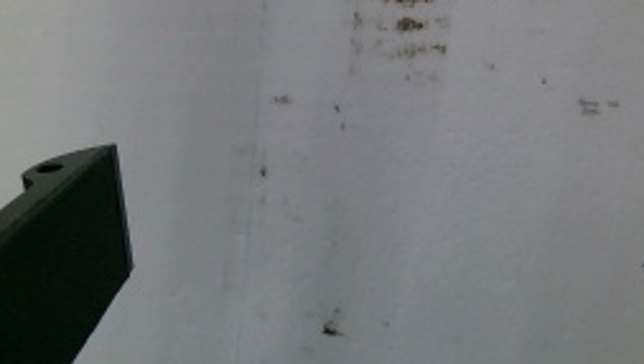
Input: I'd like the distance from the camera to the point at (283,334).
A. 24.9 cm
B. 11.5 cm
Output: A.
Input: please estimate depth for the point at (530,339)
A. 15.6 cm
B. 56.1 cm
C. 23.9 cm
D. 36.7 cm
Output: C.
Input: Say how far the point at (431,1) is from the point at (283,334).
A. 15.6 cm
B. 8.7 cm
Output: A.
Input: Report the depth value at the point at (126,329).
A. 25.5 cm
B. 12.1 cm
Output: A.
